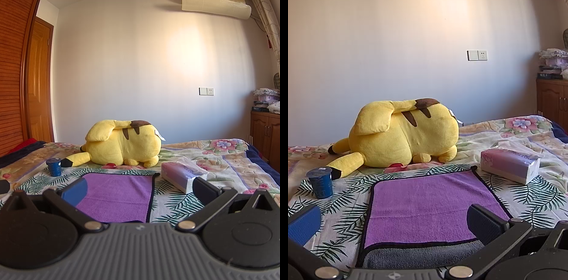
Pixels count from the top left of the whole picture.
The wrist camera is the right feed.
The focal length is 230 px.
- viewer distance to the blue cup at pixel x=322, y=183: 543 mm.
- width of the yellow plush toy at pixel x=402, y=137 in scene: 221 mm.
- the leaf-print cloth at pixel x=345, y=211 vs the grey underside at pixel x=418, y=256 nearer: The grey underside.
